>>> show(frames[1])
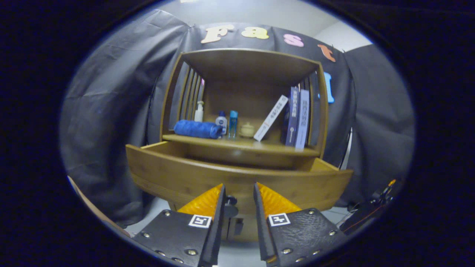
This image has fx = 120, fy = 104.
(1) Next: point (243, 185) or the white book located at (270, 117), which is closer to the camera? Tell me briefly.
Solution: Going with point (243, 185).
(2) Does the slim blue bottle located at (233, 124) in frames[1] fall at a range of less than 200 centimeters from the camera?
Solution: Yes.
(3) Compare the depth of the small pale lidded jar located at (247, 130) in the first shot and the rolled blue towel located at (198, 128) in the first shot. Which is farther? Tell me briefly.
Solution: The small pale lidded jar, by depth.
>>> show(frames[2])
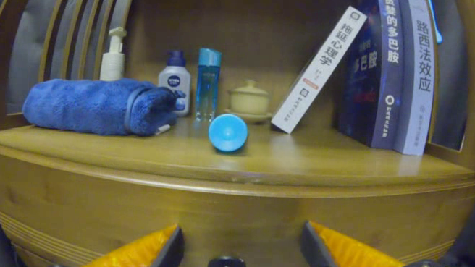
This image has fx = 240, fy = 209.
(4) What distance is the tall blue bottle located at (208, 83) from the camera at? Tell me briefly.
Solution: Roughly 40.8 centimeters.
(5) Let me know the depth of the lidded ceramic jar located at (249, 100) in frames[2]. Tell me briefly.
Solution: Maybe 39.2 centimeters.
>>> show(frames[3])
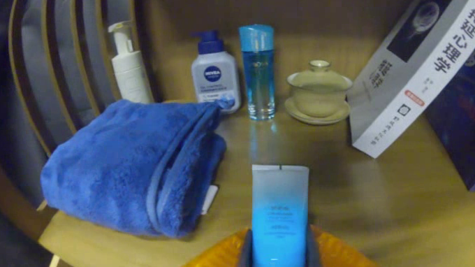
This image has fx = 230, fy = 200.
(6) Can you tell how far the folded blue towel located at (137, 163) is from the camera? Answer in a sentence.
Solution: I'd estimate 15.9 centimeters.
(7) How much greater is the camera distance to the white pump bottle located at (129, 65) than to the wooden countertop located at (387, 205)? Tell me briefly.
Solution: Roughly 13.1 centimeters.
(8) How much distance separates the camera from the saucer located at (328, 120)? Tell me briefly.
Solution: Roughly 26.5 centimeters from the viewpoint.
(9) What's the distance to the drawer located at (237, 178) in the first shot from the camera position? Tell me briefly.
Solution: 17.1 centimeters or so.
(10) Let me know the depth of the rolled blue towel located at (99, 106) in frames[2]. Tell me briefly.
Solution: Maybe 20.5 centimeters.
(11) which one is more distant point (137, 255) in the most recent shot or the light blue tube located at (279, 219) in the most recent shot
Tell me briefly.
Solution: Looks like point (137, 255) in the most recent shot.
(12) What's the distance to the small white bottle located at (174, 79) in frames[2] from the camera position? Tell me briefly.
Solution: Maybe 41.7 centimeters.
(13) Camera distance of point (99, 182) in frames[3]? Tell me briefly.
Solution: Somewhere near 15.2 centimeters.
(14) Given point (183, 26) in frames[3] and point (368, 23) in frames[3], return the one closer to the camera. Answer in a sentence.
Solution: Point (368, 23) in frames[3] is the nearer one.
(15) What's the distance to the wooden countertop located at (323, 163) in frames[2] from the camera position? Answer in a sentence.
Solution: The camera is 18.6 centimeters from the wooden countertop located at (323, 163) in frames[2].
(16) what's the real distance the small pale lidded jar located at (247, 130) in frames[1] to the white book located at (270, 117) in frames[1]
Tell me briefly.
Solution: 14.1 centimeters or so.
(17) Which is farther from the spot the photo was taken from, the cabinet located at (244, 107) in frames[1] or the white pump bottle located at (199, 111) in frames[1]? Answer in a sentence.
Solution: The cabinet lies farther out.
